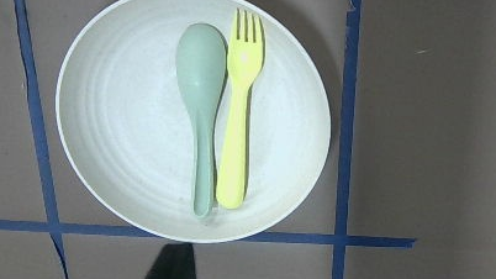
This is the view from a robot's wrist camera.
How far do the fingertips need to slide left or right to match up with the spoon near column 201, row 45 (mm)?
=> left by 106
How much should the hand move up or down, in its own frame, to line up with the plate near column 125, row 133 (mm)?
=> down by 36
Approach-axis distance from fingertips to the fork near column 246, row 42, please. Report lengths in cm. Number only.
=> 26.3
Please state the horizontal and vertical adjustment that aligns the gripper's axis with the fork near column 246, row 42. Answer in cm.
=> left by 7.4, up by 3.6
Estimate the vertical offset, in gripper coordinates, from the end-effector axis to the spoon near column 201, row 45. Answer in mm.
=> up by 34
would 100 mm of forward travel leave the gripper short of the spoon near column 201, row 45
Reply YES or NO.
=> YES
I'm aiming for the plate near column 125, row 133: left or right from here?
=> left
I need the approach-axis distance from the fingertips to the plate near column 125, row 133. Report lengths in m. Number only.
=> 0.282
